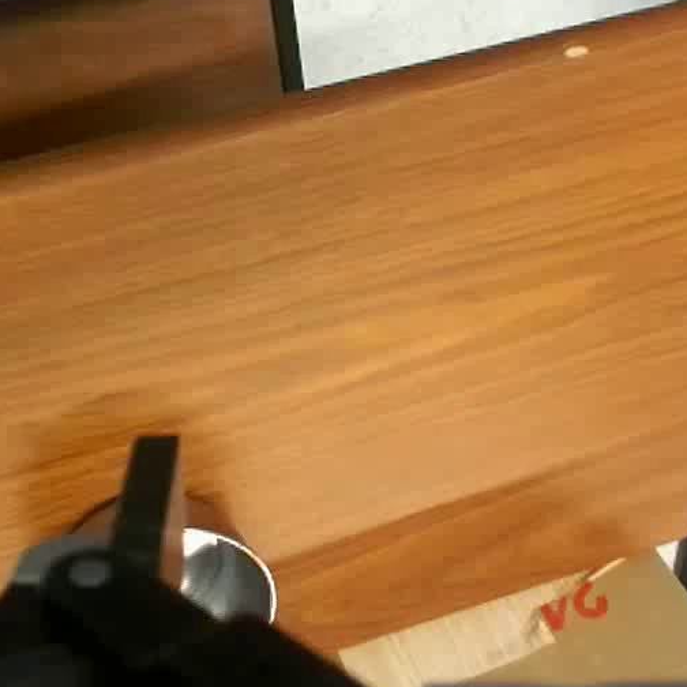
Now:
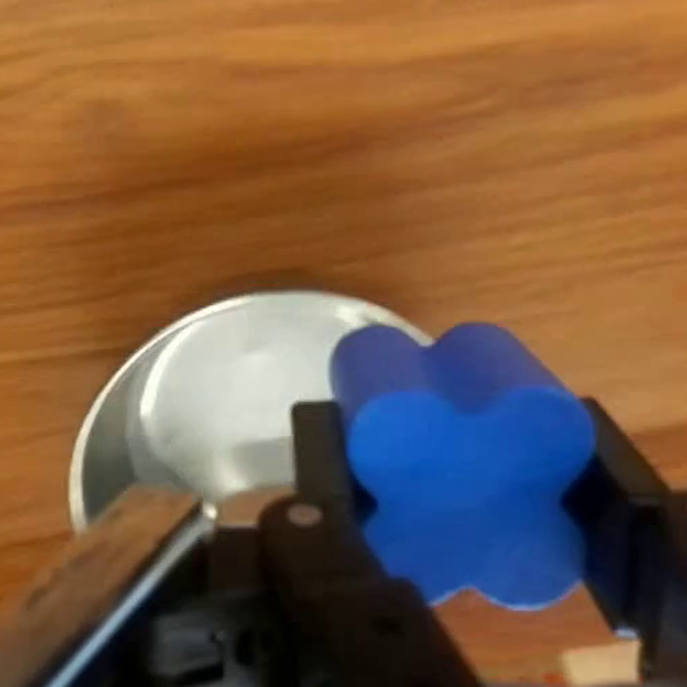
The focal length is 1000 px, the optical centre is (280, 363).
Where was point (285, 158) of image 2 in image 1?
[135, 433]
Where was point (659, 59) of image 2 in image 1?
[340, 355]
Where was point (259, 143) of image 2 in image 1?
[120, 428]
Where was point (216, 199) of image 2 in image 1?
[97, 459]
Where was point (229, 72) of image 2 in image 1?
[99, 396]
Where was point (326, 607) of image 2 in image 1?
on the gripper
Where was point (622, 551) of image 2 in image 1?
on the gripper
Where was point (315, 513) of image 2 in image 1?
on the gripper
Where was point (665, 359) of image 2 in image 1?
[366, 496]
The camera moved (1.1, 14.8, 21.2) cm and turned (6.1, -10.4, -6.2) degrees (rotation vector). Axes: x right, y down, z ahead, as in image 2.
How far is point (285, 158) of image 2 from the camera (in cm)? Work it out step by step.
Match in image 1: (135, 433)
Lens distortion: small
Corrected for the turn = (135, 433) rotated by (-6.1, 10.4, 6.2) degrees = (304, 534)
Parallax in y = 534 - 158 = 376 px
Pixels from centre = 534 - 363 = 171 px
Depth = (focal length * move down - pixels from centre * move ahead) / parallax = (1000 * 14.8 - 171 * 21.2) / 376 = (14800 - 3625.2) / 376 = 11174.8 / 376 = 29.7 cm
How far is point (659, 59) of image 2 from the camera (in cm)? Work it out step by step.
Match in image 1: (340, 355)
Lens distortion: small
Corrected for the turn = (340, 355) rotated by (-6.1, 10.4, 6.2) degrees = (522, 480)
Parallax in y = 480 - 59 = 421 px
Pixels from centre = 480 - 363 = 117 px
Depth = (focal length * move down - pixels from centre * move ahead) / parallax = (1000 * 14.8 - 117 * 21.2) / 421 = (14800 - 2480.4) / 421 = 12319.6 / 421 = 29.3 cm
